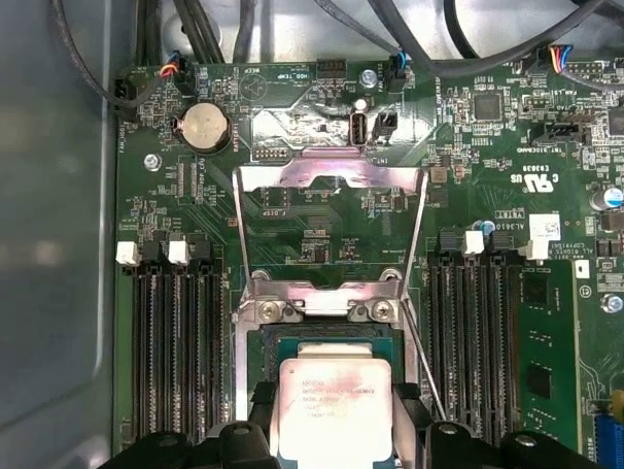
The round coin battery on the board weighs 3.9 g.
Query: For this image, is the cpu cover at (313, 169) less than 7 cm away from the camera?
Result: no
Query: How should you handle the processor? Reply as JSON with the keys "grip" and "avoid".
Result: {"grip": "hold it gently by its edges and keep it level", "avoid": "touching the contacts underneath or dropping it onto the socket"}
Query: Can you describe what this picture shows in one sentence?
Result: A black gripper is at a processor beside an open metal socket frame on a green computer motherboard, with memory slots on both sides and cables along the top.
Query: Checking: how far is the coin battery at (202, 125) from the point at (28, 245), in centimeters? Just the number.
Result: 8.0
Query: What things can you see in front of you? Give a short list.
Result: Circuit board, CPU, open metal frame, memory slots, coin battery, cables
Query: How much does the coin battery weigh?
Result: The coin battery weighs 3.9 g.
